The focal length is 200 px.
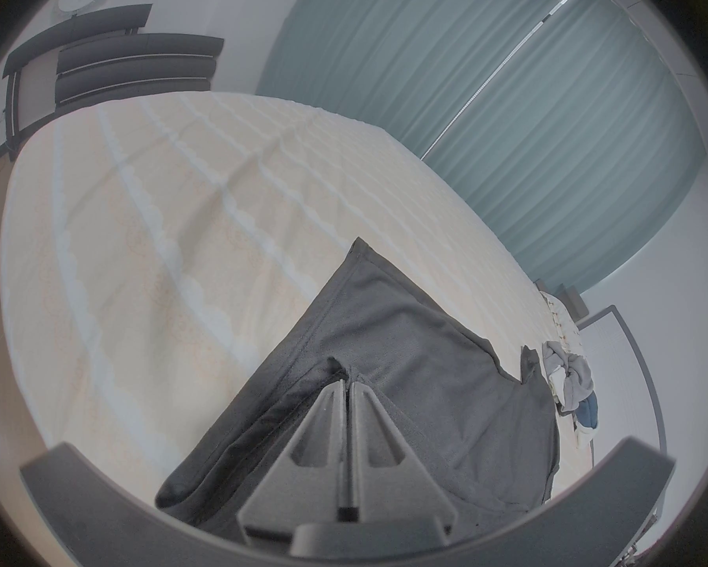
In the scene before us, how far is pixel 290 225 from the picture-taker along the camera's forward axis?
195mm

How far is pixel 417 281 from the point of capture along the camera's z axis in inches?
10.43

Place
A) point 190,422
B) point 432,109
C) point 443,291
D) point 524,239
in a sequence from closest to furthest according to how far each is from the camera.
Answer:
point 190,422 → point 443,291 → point 432,109 → point 524,239

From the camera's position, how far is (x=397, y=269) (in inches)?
9.33

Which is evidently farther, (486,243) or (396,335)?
(486,243)

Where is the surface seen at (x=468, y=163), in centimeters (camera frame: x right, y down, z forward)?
(76.1, -78.4, 112.7)

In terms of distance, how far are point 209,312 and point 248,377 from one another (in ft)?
0.161

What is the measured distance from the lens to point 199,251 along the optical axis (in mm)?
129

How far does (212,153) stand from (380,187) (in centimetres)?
30.0

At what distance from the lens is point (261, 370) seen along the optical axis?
0.113 m

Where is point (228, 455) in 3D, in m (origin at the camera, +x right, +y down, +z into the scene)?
(-0.062, 0.087, 0.073)

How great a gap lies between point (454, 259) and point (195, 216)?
0.416 meters

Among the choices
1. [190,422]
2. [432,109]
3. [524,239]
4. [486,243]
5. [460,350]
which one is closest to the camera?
[190,422]

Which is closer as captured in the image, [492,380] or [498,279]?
[492,380]

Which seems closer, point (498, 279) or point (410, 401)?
point (410, 401)

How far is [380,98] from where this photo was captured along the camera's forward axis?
1.101 metres

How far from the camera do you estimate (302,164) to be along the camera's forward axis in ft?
0.909

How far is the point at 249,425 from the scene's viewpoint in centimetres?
9.0

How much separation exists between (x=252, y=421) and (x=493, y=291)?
51.9 cm

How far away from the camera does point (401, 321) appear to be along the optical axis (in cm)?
19.8

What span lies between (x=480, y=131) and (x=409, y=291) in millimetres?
1431

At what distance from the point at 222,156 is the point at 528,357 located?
0.638 meters

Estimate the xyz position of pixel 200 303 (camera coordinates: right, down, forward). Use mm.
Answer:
(-100, 13, 113)
